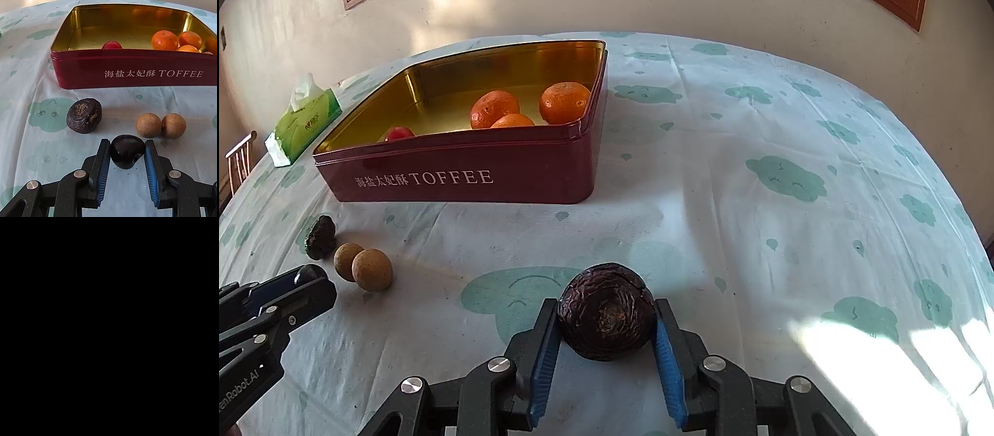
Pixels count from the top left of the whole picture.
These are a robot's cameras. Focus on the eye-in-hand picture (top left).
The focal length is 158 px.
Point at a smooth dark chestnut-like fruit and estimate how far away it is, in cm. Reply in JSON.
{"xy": [126, 151], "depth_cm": 10.9}
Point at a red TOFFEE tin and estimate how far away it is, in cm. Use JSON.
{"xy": [143, 72], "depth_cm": 17.3}
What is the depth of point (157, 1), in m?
0.45
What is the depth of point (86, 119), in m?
0.13
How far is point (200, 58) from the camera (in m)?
0.17
